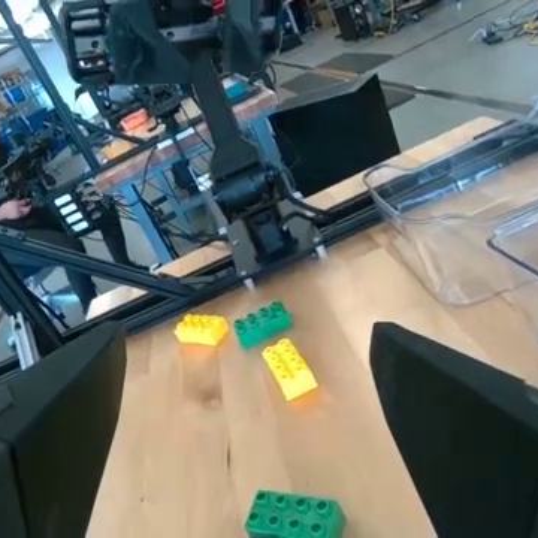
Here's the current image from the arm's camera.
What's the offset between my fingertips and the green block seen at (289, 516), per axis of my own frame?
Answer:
Right: 0.045 m, then down: 0.224 m, then forward: 0.154 m.
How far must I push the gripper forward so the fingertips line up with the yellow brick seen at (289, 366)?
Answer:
0.302 m.
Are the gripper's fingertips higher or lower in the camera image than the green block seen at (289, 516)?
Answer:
Higher.
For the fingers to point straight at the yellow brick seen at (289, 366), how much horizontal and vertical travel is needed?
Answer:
Right: 0.066 m, then down: 0.197 m.
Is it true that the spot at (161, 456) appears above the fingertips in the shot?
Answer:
No.
